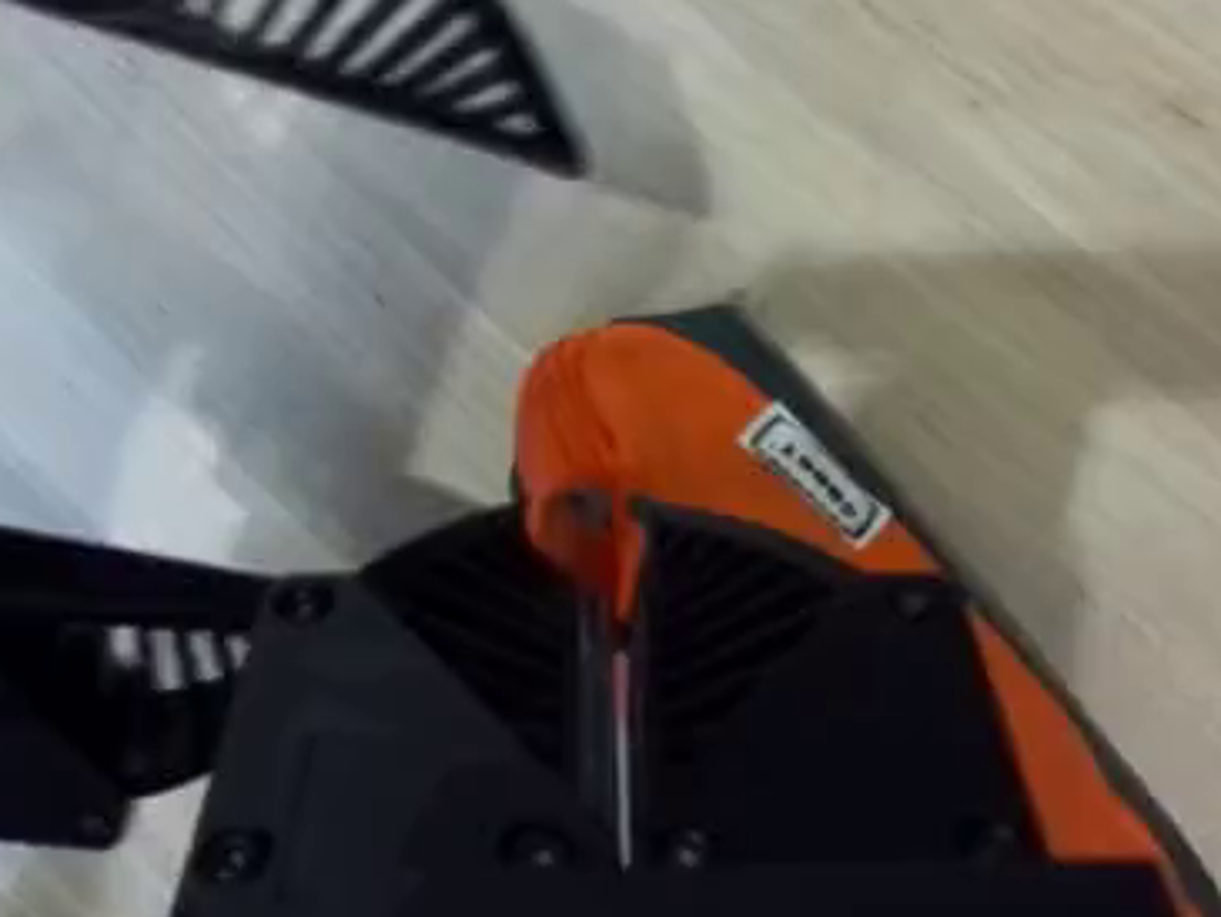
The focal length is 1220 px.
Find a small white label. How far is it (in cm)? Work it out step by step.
Pixel: (781, 440)
Endpoints: (758, 420), (874, 536)
Span in pixels = sqrt((874 - 758)^2 + (536 - 420)^2) = 164 px
Actual span ≈ 3.5 cm
Distance = focal length * actual span / span in pixels = 1220 * 3.5 / 164 = 26.0 cm
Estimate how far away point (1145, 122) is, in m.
0.305
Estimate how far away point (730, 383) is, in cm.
27.5
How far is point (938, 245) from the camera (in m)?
0.317
